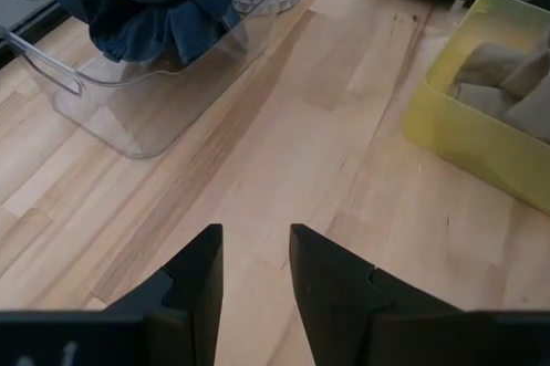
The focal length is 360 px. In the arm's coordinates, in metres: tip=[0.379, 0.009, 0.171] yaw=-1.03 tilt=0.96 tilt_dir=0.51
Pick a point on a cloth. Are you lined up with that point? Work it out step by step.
Cloth: at (147, 16)
Where the gripper would land if lowered straight down: (227, 351)
Offset right in the image ≈ -0.073 m
Offset up in the image ≈ 0.239 m
Image right, in the arm's axes = (cos(yaw), sin(yaw)) = (cos(-1.03), sin(-1.03)) = (0.515, -0.857)
Image up, in the arm's axes = (-sin(yaw), cos(yaw)) = (0.857, 0.515)
Move = offset right · image right + offset up · image up = -0.073 · (0.515, -0.857) + 0.239 · (0.857, 0.515) = (0.167, 0.186) m
Goal = tip + move = (0.379, 0.009) + (0.167, 0.186) = (0.546, 0.195) m
Length of the move = √(0.167² + 0.186²) = 0.250 m
Lined up (within 0.02 m)? 0.250 ≥ 0.02, so no
